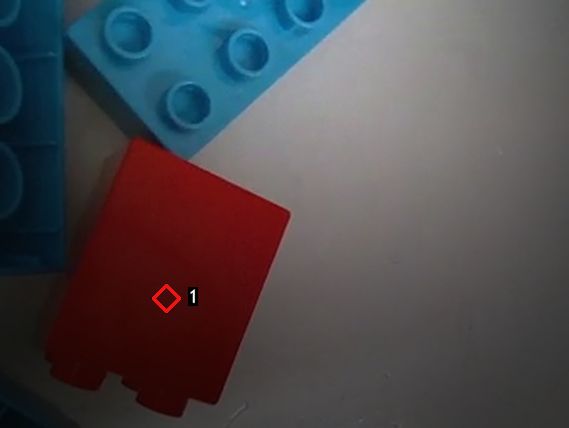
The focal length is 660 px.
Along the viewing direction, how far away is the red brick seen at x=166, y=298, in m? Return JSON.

{"estimate_m": 0.113}

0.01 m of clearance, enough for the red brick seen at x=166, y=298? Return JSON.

{"estimate": false}

